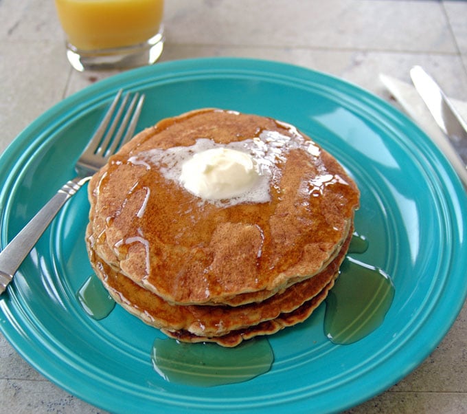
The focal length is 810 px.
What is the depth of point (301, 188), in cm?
43.0
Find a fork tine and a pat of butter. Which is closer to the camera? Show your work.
Fork tine: at (103, 125), depth ≈ 49.6 cm
Pat of butter: at (219, 173), depth ≈ 42.2 cm
Depths: 42.2 < 49.6
Answer: pat of butter
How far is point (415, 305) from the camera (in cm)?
40.4
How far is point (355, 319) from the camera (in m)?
0.410
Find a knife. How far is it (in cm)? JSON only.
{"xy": [441, 110], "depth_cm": 50.7}
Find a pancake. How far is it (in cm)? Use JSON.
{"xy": [220, 229], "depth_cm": 40.9}
